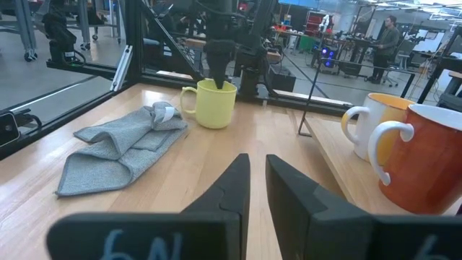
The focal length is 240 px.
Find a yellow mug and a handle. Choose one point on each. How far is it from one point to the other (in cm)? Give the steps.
Yellow mug: pixel (215, 100), depth ≈ 48.7 cm
Handle: pixel (388, 126), depth ≈ 27.3 cm
Gap across the image ≈ 22.5 cm
Depth gap = 48.7 - 27.3 = 21.4 cm
Total distance = √(gap across the image² + depth gap²) = √(22.5² + 21.4²) = 31.1 cm
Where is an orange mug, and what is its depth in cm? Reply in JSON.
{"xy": [421, 172], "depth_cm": 26.7}
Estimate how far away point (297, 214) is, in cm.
6.6
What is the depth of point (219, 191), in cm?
7.0
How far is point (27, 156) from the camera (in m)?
0.345
